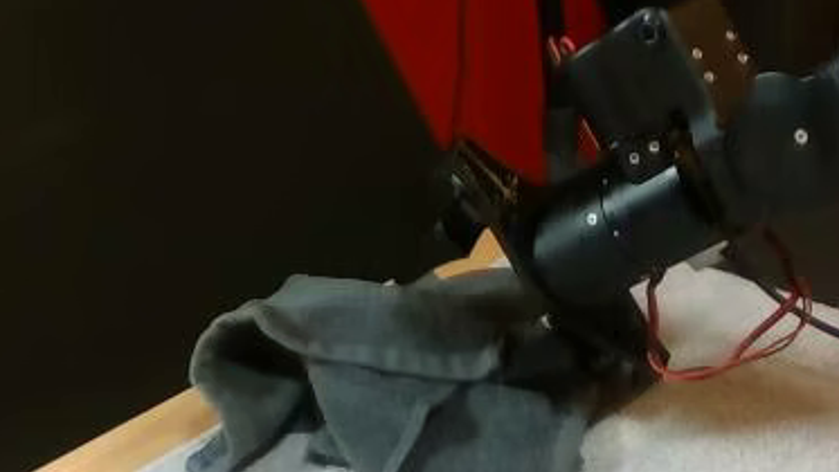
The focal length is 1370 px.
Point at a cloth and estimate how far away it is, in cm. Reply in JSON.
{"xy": [435, 387], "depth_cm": 73.7}
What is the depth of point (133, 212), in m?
1.327
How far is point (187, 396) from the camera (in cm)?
82.4
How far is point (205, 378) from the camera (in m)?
0.719
